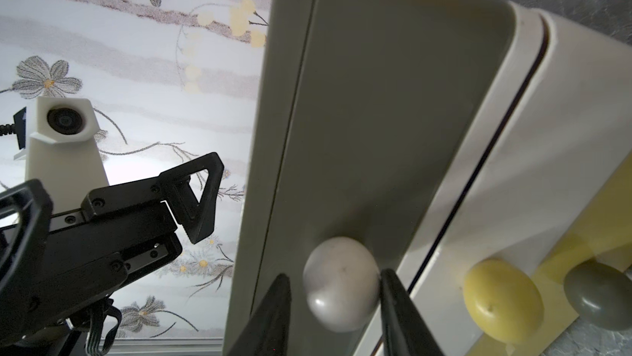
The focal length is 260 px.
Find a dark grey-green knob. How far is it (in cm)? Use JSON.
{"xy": [603, 295], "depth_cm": 12.5}
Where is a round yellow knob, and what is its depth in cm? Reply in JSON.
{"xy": [502, 302], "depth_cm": 10.7}
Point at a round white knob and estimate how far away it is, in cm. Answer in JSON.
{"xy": [340, 289], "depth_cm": 8.1}
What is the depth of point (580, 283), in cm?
13.1
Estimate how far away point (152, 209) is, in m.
0.213
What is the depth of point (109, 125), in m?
0.567
